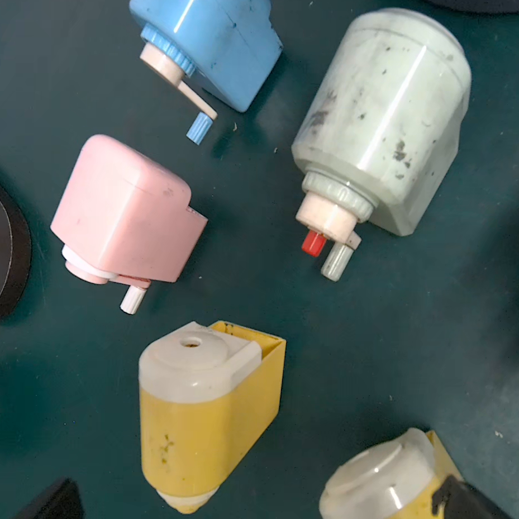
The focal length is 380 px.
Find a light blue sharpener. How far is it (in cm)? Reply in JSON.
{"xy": [200, 9], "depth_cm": 19.8}
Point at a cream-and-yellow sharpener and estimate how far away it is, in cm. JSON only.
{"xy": [212, 369], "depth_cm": 16.3}
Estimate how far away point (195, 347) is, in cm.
17.2
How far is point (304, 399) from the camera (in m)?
0.229
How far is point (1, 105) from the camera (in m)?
0.389
